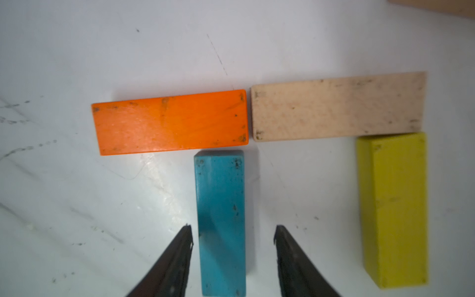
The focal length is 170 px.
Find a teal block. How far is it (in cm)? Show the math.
Pixel: (221, 205)
Endpoints: (198, 224), (245, 223)
Apparent size = √((245 − 198)² + (224 − 223)²) = 47 px
Physical size ≈ 2.8 cm
Distance from the camera = focal length × physical size ÷ apparent size = 170 × 2.8 ÷ 47 = 10.1 cm
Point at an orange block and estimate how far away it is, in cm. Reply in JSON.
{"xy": [171, 122], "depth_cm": 8.9}
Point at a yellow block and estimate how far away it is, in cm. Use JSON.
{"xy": [395, 205], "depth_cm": 9.4}
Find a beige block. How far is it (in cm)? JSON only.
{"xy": [336, 106], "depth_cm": 8.4}
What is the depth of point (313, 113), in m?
0.085
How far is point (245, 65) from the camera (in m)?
0.096
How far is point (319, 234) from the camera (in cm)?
11.3
